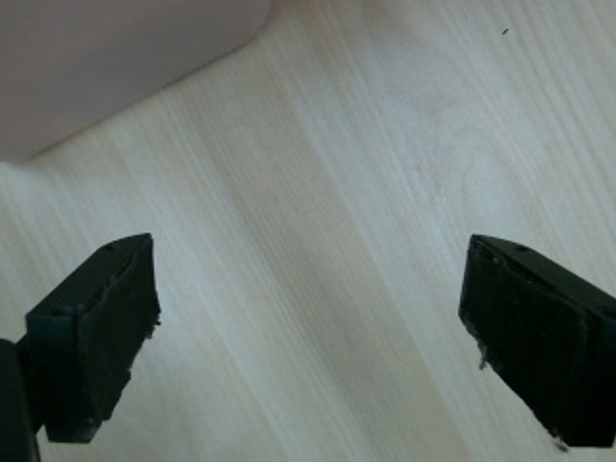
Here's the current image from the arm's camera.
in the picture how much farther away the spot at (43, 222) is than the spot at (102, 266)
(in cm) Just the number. 10.7
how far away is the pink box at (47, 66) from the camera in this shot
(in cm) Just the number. 11.5
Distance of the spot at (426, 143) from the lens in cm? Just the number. 20.3
